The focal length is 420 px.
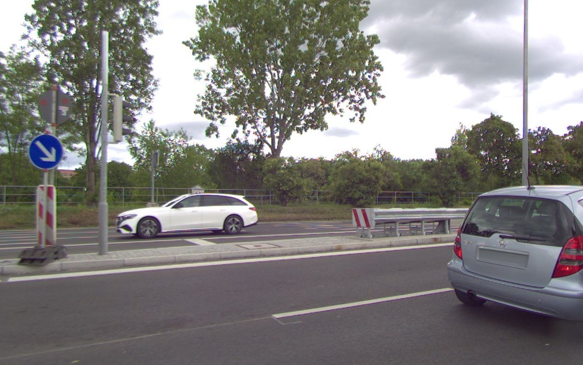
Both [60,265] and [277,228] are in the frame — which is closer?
[60,265]

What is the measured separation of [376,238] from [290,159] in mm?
19097

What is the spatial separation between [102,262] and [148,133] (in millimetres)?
29332

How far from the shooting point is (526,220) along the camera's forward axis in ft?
12.2

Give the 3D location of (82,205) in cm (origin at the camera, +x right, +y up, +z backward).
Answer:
(-1150, -126, -2370)

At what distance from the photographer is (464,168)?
37437mm

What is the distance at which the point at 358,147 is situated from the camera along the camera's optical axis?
41626 mm

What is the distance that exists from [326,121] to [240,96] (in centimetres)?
1165

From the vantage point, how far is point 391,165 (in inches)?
1926

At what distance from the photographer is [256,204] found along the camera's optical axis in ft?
52.6

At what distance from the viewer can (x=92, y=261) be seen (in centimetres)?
767

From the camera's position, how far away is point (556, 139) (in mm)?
52009

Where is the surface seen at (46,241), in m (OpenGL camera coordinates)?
(-6.89, -1.59, -12.14)

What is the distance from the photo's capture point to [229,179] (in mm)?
39548

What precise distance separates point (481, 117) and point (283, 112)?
104 ft

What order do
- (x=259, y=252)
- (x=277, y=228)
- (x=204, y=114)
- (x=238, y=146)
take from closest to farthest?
(x=259, y=252) < (x=277, y=228) < (x=204, y=114) < (x=238, y=146)

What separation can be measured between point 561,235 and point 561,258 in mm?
253

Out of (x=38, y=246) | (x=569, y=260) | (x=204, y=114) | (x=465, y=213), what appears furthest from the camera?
(x=204, y=114)

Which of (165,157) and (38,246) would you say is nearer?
(38,246)

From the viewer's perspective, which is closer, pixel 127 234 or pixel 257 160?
pixel 127 234

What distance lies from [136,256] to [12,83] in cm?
2765

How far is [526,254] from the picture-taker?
3813mm

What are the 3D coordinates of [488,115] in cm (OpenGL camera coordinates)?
(2438, 790, -5159)
